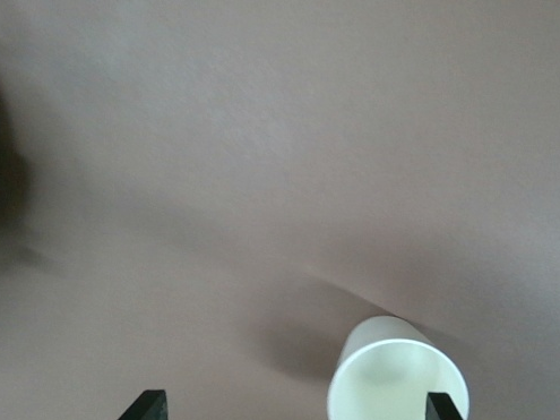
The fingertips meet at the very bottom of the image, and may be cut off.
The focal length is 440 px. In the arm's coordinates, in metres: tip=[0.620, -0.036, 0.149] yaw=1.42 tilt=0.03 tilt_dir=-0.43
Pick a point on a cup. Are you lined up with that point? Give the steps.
Cup: at (389, 368)
Spot straight below the gripper: (311, 311)
Offset right in the picture: about 0.056 m
Offset up in the picture: about -0.041 m
Picture right, in the arm's axes = (cos(yaw), sin(yaw)) = (cos(1.42), sin(1.42)) = (0.150, 0.989)
Picture up, in the arm's axes = (-sin(yaw), cos(yaw)) = (-0.989, 0.150)
Move = offset right * picture right + offset up * picture up = 0.056 * (0.150, 0.989) + (-0.041) * (-0.989, 0.150) = (0.049, 0.049) m
New position = tip + move = (0.620, -0.036) + (0.049, 0.049) = (0.669, 0.013) m
Distance to move = sqrt(0.049^2 + 0.049^2) = 0.069 m
Lined up (within 0.02 m)? 0.069 >= 0.02, so no
